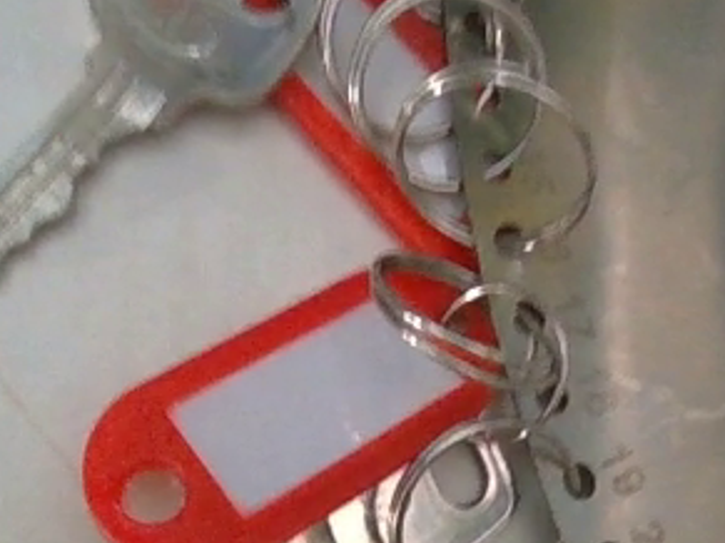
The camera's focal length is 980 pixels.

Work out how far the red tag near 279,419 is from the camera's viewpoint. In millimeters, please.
101
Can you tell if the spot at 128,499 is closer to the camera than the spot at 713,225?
Yep.
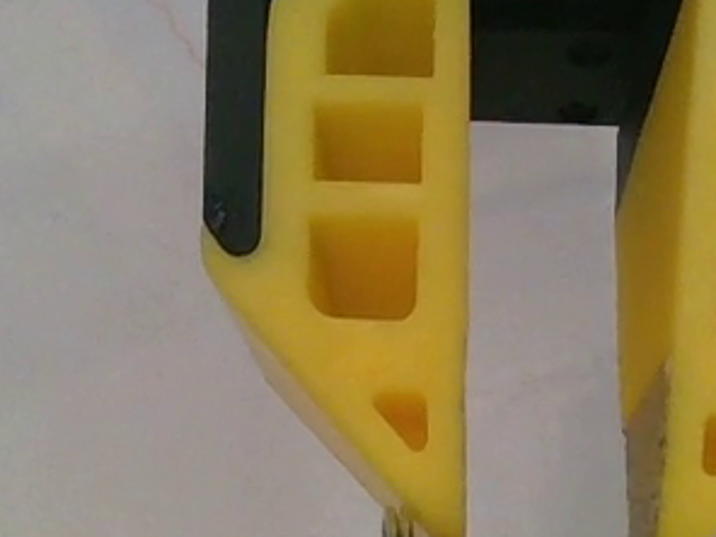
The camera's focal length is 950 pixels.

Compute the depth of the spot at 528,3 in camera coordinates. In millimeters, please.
131
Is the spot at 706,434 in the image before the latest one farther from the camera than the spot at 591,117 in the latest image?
Nope.
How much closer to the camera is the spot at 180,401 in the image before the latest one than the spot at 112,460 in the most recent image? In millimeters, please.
223
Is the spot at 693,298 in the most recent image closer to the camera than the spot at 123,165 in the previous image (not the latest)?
Yep.
